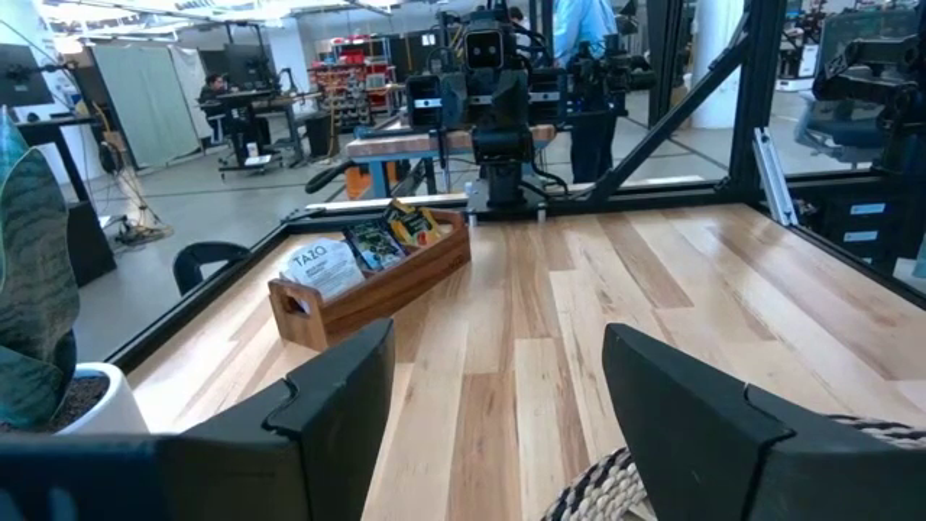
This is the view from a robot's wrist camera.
lateral correction for the white TAZO sachet at 323,268: Left
gripper advance to level with the white TAZO sachet at 323,268: 331 mm
